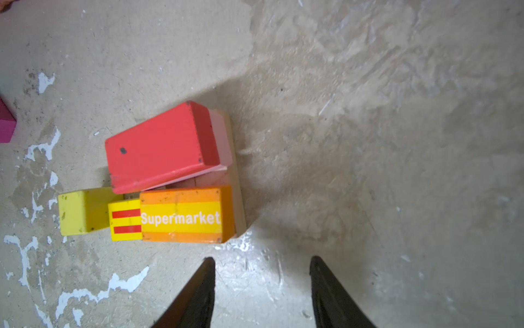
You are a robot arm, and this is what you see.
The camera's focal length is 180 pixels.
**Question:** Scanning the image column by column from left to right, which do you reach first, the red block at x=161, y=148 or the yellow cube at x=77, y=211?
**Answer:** The yellow cube

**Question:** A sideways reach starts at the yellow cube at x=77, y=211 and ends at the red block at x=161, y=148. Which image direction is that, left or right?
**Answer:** Right

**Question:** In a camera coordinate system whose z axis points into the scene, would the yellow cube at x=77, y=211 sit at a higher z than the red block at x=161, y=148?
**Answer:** Yes

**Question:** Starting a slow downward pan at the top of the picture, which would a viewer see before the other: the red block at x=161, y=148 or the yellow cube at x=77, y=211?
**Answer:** The red block

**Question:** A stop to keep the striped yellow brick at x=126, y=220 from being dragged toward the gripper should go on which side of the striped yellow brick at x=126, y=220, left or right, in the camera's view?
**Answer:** Right

